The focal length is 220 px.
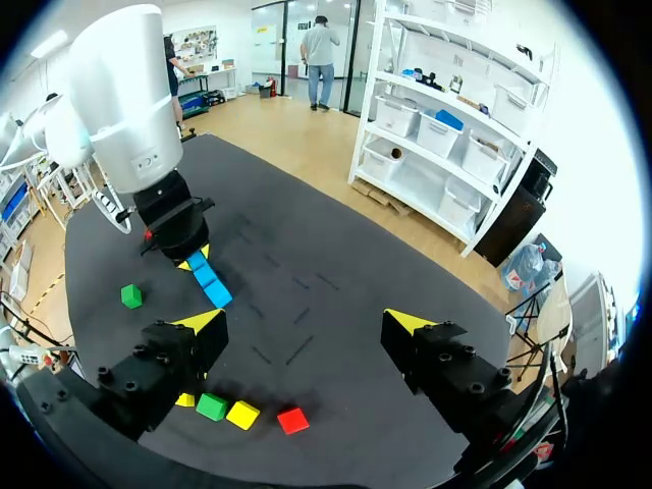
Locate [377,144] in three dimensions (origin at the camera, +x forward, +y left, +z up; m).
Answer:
(1.519, -0.502, 0.731)

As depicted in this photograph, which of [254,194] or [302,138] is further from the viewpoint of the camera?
[302,138]

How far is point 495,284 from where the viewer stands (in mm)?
1144

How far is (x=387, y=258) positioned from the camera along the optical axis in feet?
1.303

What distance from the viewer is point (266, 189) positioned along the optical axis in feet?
1.659

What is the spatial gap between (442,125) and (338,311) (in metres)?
1.238

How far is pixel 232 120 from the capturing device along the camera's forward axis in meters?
2.578

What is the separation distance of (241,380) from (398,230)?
1.412 m

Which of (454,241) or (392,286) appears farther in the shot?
(454,241)

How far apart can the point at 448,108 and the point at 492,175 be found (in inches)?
24.73

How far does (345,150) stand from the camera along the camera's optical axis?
6.971 feet

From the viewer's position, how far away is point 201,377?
2.72 inches

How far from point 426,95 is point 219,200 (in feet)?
5.388

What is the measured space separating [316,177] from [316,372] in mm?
1662

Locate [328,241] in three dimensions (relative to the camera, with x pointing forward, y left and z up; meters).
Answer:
(0.414, -0.030, -0.008)

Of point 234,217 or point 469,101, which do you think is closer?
point 234,217

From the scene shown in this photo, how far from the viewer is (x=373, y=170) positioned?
60.44 inches

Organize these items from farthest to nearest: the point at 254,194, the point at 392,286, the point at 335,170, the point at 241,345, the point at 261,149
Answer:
1. the point at 261,149
2. the point at 335,170
3. the point at 254,194
4. the point at 392,286
5. the point at 241,345

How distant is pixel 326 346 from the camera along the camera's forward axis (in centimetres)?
28.5

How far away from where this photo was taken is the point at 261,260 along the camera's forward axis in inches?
14.81

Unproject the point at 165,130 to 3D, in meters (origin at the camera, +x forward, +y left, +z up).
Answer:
(0.158, 0.147, 0.107)

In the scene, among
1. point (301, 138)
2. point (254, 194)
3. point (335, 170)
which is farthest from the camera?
point (301, 138)

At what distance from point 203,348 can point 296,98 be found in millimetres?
4227
